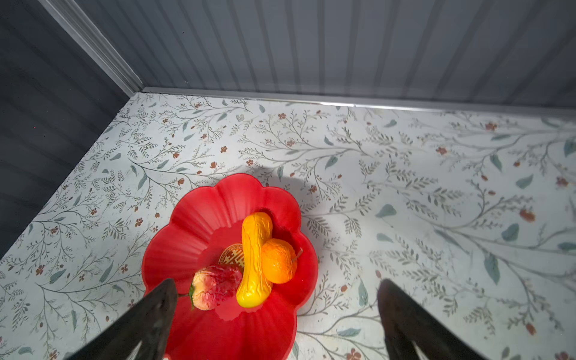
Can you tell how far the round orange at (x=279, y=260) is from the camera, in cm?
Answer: 24.9 centimetres
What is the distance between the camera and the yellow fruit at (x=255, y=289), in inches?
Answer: 10.1 inches
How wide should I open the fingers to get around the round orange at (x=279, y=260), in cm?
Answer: 4.6 centimetres
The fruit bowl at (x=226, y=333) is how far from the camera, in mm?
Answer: 268 millimetres
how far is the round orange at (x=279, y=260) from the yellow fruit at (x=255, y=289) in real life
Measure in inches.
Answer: 1.9 inches
